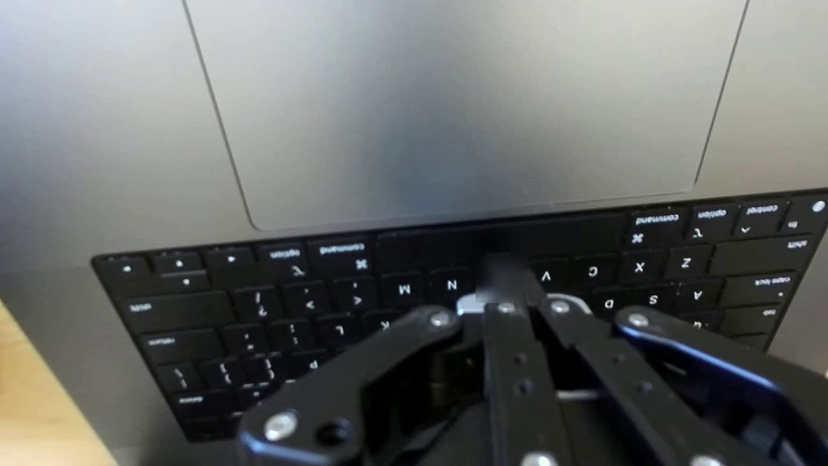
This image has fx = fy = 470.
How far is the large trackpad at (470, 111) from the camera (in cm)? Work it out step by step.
Physical size ~ 15.9 cm
Endpoints: (221, 115), (714, 109)
Apparent size = sqrt((714 - 221)**2 + (115 - 109)**2) = 493 px
Depth = focal length * physical size / apparent size = 470 * 15.9 / 493 = 15.2 cm
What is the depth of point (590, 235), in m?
0.182
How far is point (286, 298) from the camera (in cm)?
18.7
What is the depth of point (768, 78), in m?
0.153
